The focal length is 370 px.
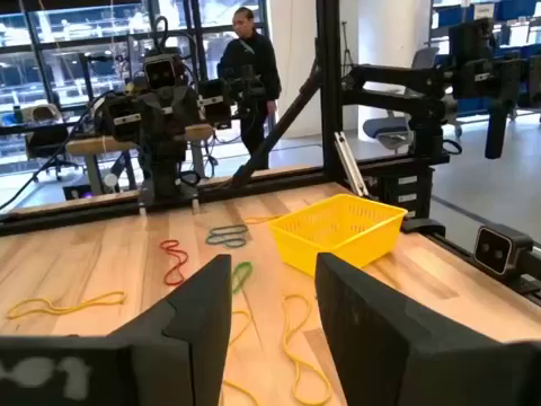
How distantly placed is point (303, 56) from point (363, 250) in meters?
4.052

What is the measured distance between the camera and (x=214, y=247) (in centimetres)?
56.1

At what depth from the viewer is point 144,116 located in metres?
0.537

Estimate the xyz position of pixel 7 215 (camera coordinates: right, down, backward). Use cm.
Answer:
(-56.1, 2.7, -73.2)

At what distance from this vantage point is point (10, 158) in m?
3.458

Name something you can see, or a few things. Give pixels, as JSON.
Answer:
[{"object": "person", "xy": [253, 56]}]

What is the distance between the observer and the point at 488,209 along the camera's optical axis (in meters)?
2.540

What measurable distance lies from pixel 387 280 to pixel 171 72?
1.425 ft

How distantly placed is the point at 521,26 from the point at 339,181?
4.019 m

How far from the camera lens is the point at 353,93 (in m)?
0.843

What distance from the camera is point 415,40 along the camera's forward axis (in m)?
3.075

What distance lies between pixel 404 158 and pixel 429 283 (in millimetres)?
507

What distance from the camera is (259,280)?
46.3cm

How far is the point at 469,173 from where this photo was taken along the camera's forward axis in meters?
3.256

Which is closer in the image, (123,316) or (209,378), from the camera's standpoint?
(209,378)

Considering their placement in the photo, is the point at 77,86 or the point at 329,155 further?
the point at 77,86

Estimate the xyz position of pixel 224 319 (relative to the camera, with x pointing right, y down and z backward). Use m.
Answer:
(-0.011, 0.028, -0.088)

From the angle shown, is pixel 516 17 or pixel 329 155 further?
pixel 516 17
